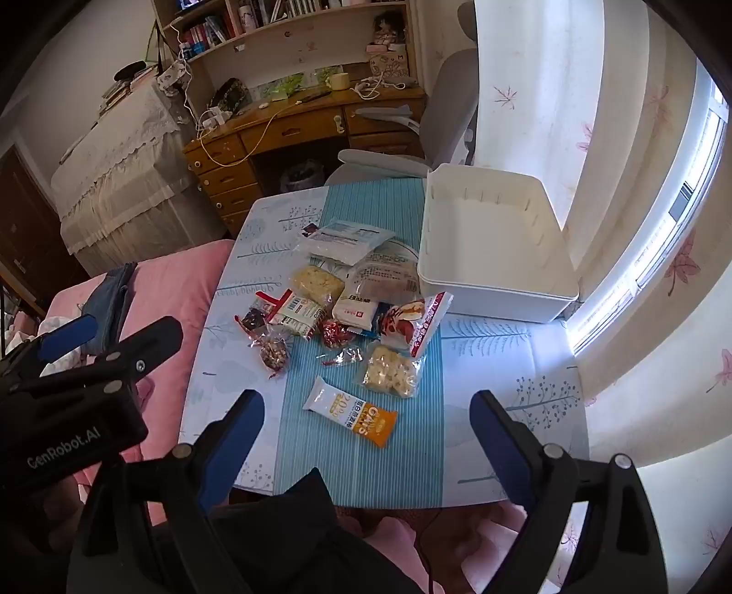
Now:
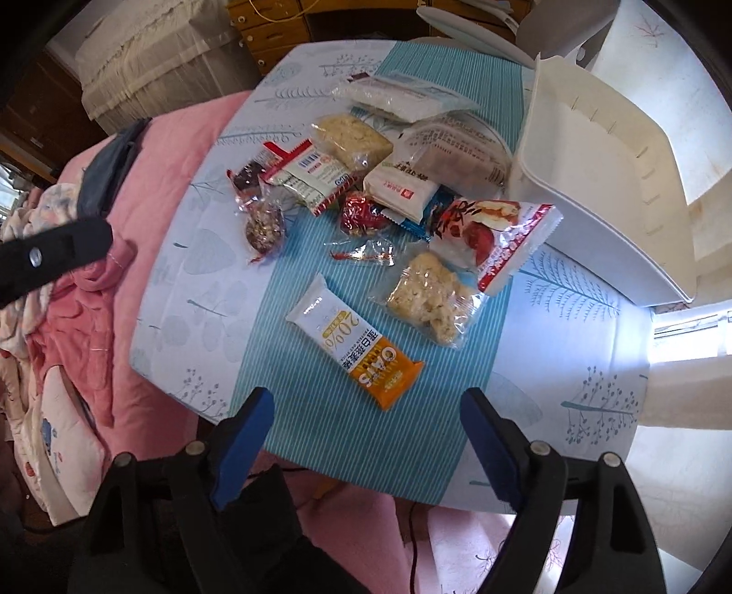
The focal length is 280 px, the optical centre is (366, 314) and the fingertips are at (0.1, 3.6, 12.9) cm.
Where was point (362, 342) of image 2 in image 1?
[355, 409]
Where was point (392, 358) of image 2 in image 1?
[376, 413]
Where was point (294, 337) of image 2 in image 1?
[311, 418]
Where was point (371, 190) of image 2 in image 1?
[338, 317]
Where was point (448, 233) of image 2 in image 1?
[388, 331]
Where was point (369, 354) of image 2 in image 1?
[361, 414]
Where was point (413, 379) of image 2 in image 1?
[394, 422]
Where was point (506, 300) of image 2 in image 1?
[440, 358]
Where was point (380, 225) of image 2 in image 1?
[348, 338]
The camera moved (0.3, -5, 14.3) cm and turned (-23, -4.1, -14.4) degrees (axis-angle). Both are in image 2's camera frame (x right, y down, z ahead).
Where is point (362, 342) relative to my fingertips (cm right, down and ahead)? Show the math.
In image 1: (355, 409)
Lens distortion: too large to triangulate
Depth by eye ≈ 23.1 cm
Right of the camera = (x - centre x) × depth / focal length = (362 - 366) × 23.1 / 280 = -0.3 cm
Down from the camera = (y - centre y) × depth / focal length = (342 - 314) × 23.1 / 280 = 2.3 cm
Offset = (right, down, depth) - fingertips = (-0.3, 2.3, 23.1) - (0.1, 3.6, 12.9) = (-0.4, -1.3, 10.2) cm
Between the fingers? no
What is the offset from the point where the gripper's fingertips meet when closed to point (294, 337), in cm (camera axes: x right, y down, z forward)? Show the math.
In image 1: (311, 418)
Lens distortion: too large to triangulate
Depth by eye ≈ 25.9 cm
Right of the camera ≈ -6.8 cm
Down from the camera ≈ 2.2 cm
Offset = (right, down, depth) - fingertips = (-6.8, 2.2, 25.9) - (0.1, 3.6, 12.9) = (-6.9, -1.4, 13.0) cm
Between the fingers? no
